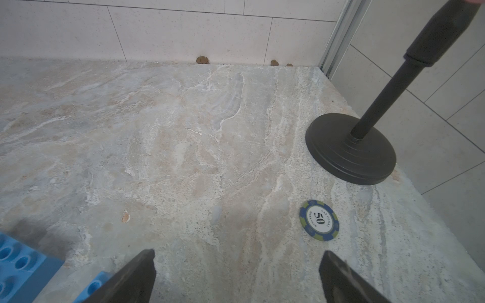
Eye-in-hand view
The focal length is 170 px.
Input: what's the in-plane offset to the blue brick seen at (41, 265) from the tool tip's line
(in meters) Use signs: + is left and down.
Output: (0.142, 0.031)
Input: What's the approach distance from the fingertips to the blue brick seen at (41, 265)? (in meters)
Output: 0.015
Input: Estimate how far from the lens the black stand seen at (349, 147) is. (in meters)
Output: 0.220
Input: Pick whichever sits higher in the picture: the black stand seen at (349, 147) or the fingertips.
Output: the black stand seen at (349, 147)
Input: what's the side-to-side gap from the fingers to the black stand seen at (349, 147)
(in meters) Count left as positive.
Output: -0.146
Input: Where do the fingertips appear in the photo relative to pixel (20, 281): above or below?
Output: above
